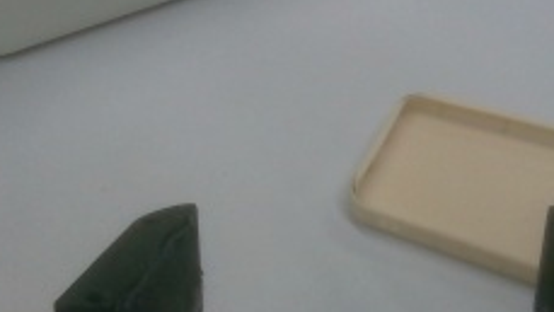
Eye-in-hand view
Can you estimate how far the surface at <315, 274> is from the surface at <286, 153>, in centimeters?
~7 cm

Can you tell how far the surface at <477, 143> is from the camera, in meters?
~0.24 m

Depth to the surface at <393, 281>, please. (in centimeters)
~20 cm

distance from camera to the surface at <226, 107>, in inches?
~11 in

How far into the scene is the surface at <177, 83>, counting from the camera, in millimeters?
~295 mm

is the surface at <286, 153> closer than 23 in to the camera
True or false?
true

